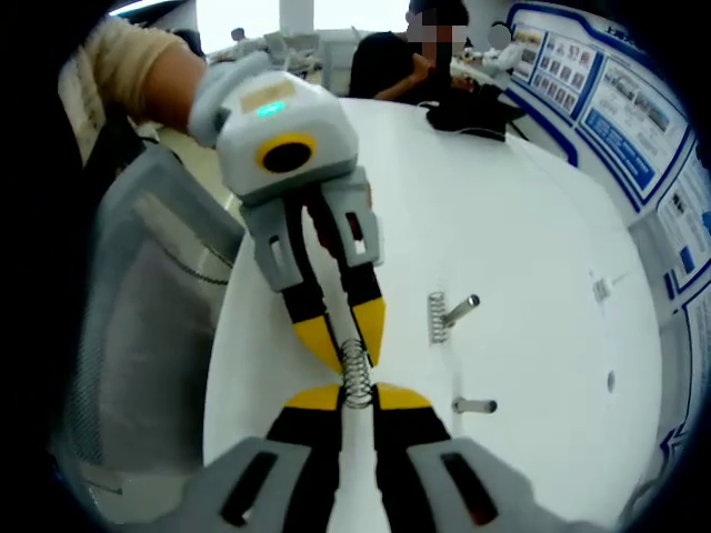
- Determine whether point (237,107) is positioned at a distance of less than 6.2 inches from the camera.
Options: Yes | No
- Yes
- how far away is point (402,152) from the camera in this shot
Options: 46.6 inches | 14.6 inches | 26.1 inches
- 14.6 inches
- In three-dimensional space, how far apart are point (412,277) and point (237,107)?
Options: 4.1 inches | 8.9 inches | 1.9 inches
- 8.9 inches
